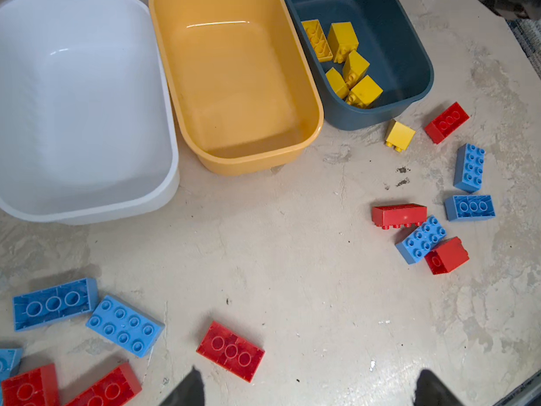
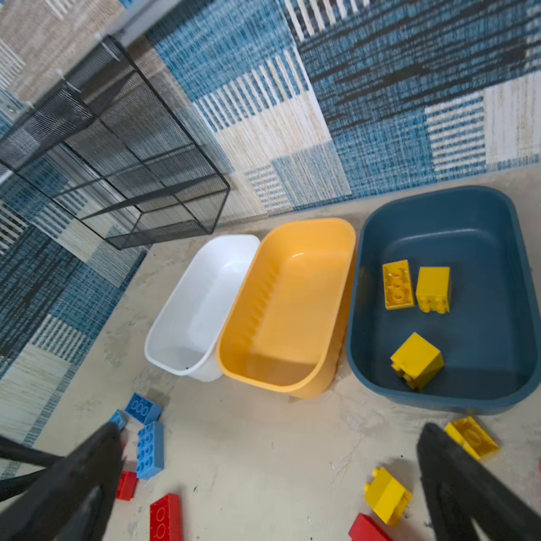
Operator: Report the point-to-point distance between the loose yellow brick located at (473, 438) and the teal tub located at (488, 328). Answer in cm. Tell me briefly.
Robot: Approximately 11.0 cm.
